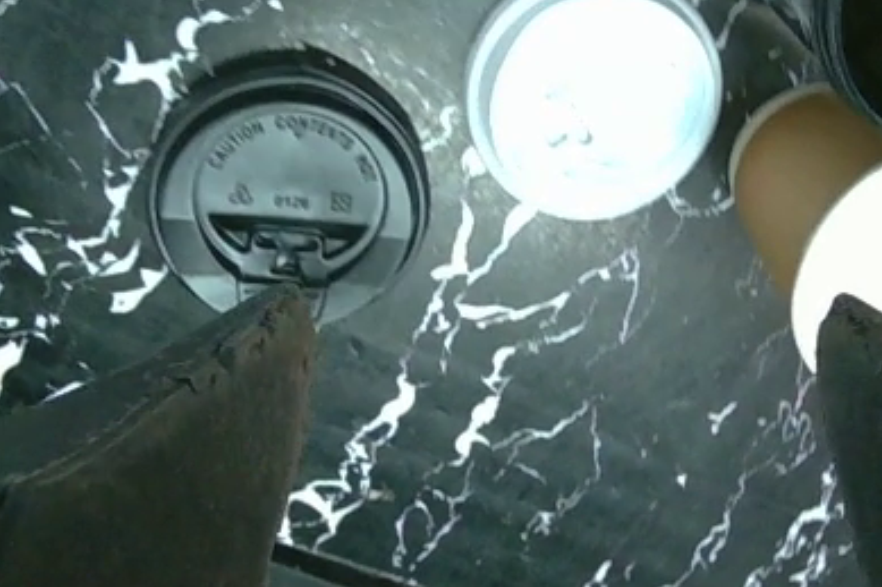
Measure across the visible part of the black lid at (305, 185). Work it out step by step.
Physical span: about 8.5 cm
Edge pixels: (153, 185), (427, 185)
Span in the image = 427 - 153 = 274 px
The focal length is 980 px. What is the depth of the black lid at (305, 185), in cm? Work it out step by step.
Distance = focal length * physical span / span in the image = 980 * 8.5 / 274 = 30.4 cm
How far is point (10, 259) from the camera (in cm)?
32.2
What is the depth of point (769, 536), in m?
0.452
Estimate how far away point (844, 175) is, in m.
0.279
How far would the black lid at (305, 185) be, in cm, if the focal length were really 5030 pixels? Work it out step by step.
Distance = focal length * physical span / span in the image = 5030 * 8.5 / 274 = 156.0 cm
